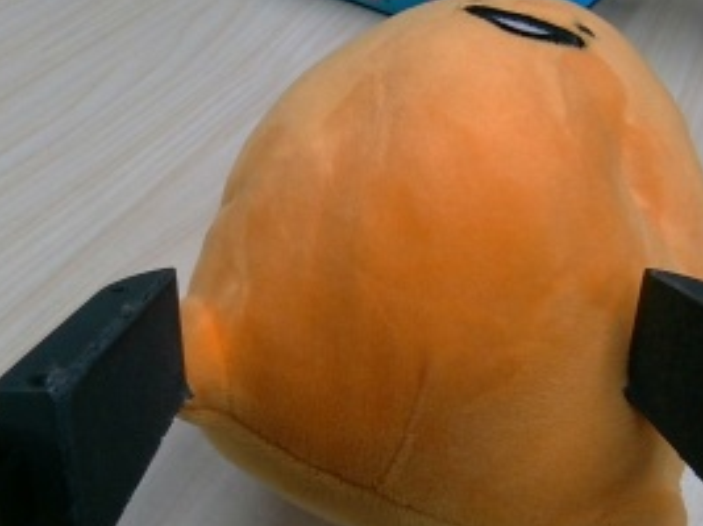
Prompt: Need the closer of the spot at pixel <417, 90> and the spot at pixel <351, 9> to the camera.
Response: The spot at pixel <417, 90>

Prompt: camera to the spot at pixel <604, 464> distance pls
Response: Around 9 centimeters

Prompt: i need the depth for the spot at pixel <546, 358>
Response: Around 9 centimeters

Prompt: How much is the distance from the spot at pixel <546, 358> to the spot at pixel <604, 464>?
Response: Around 2 centimeters

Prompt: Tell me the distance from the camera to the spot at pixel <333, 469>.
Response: Around 10 centimeters

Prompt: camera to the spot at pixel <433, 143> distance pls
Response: Around 9 centimeters

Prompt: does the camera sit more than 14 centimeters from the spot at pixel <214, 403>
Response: No

